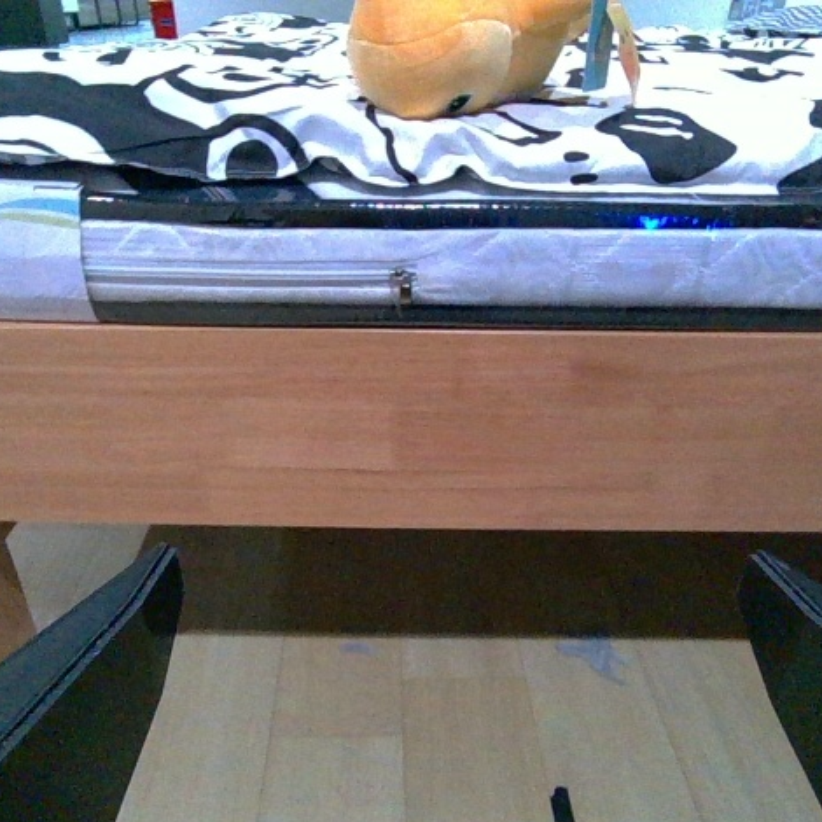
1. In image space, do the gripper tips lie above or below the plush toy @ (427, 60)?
below
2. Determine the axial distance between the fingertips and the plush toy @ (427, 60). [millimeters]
385
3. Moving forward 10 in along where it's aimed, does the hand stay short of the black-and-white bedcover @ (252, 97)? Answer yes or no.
yes
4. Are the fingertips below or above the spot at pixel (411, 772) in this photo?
above
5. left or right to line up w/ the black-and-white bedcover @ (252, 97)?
left
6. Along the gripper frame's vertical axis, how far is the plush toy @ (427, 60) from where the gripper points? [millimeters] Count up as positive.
53
